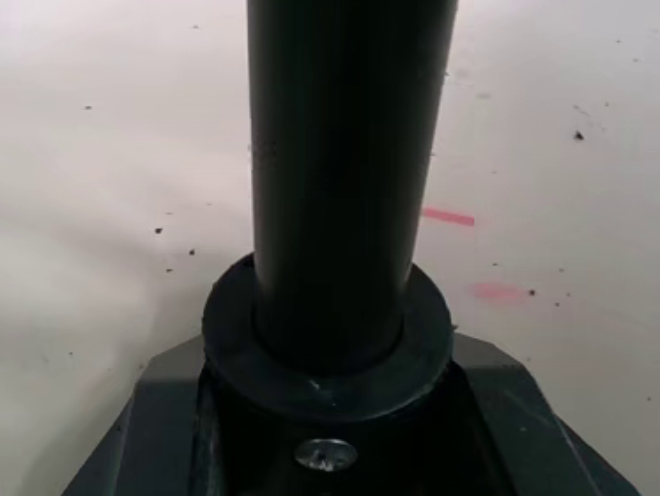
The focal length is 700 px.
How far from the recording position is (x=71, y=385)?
0.10 m

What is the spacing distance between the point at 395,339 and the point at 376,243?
0.01 meters

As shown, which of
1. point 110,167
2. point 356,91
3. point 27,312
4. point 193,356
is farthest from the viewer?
point 110,167

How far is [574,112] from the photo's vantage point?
15.2 centimetres

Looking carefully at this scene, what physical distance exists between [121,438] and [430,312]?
3.6 centimetres

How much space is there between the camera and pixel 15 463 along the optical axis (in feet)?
0.29

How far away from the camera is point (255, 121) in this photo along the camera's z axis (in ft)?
0.21

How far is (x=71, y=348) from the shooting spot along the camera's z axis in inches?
4.04

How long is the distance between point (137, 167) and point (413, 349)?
7.2cm

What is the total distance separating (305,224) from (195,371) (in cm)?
2.3

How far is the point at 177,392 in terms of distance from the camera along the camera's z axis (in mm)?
72

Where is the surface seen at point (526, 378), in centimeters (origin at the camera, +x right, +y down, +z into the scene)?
(2.1, 1.4, 7.6)

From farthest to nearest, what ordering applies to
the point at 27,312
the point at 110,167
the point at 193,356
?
1. the point at 110,167
2. the point at 27,312
3. the point at 193,356

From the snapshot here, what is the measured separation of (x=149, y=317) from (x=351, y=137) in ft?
0.20

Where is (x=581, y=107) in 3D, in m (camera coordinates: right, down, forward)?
(0.052, -0.029, 0.154)

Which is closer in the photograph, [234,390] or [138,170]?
[234,390]

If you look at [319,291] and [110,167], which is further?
[110,167]

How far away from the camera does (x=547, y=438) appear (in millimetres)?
69

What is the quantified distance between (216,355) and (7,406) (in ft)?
0.14

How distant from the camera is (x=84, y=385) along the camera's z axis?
99mm

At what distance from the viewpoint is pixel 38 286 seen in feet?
0.36

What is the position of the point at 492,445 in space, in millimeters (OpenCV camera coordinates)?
(15, 19, 68)
